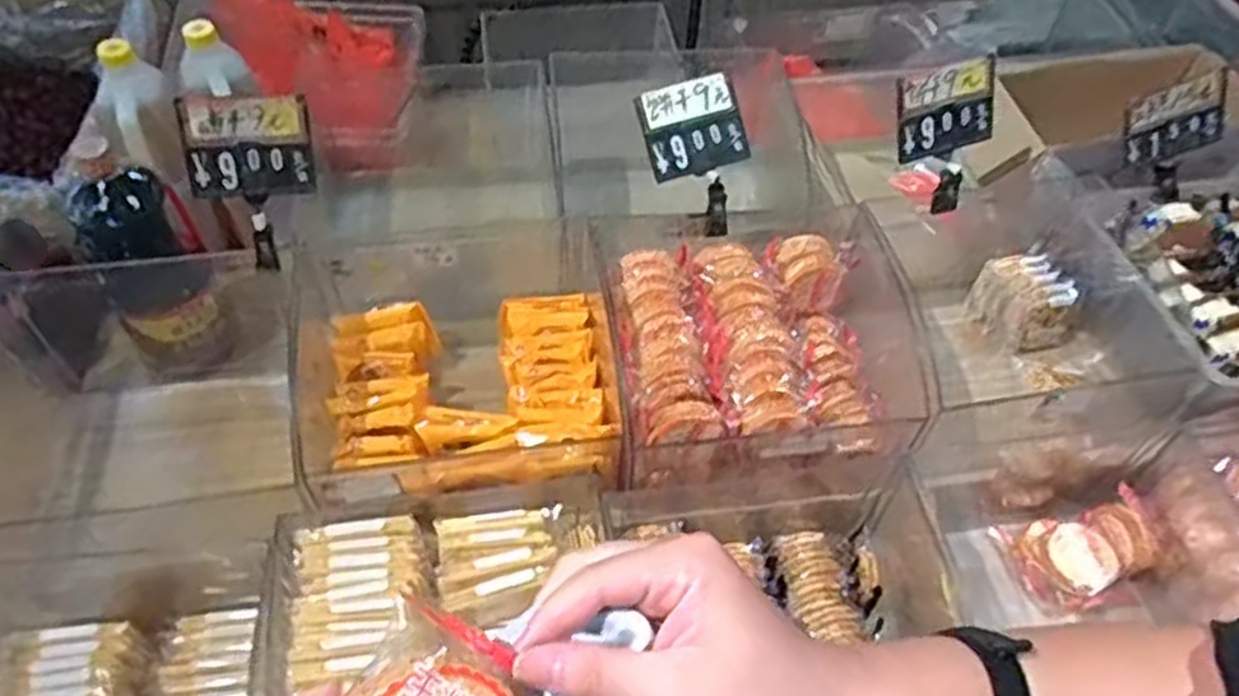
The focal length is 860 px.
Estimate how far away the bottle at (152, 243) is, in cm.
92.7
